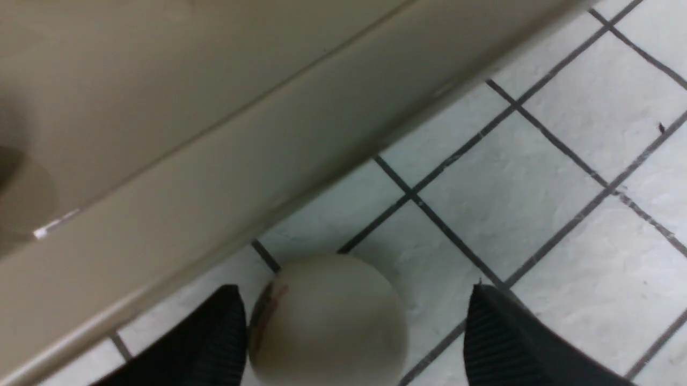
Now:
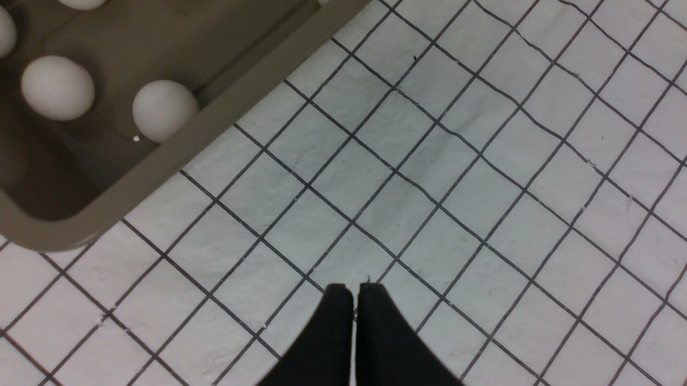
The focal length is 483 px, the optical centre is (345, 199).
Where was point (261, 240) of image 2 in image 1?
out of view
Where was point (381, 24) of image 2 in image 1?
[585, 50]
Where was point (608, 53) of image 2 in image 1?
out of view
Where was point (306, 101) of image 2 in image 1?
[405, 192]
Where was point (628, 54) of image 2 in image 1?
out of view
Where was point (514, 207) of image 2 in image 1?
out of view
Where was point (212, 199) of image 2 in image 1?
out of view
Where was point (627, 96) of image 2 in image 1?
out of view
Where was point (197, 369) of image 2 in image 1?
out of view
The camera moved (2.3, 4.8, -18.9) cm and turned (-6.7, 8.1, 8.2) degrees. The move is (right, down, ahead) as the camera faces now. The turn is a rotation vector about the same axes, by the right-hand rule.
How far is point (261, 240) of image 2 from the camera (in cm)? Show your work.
Match in image 1: out of view, so can't triangulate
Depth ≈ 31.8 cm
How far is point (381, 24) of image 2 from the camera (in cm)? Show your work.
Match in image 1: (585, 50)
Lens distortion: small
With the camera's turn undone = (585, 50) rotated by (6.7, -8.1, -8.2) degrees = (487, -32)
Shift in x = 487 - 381 = 106 px
Pixels from centre = 487 - 345 = 142 px
Depth = (focal length · move right - pixels from centre · move ahead) / shift = (483 · 2.3 - 142 · (-18.9)) / 106 = (1110.9 - (-2683.8)) / 106 = 3794.7 / 106 = 35.8 cm
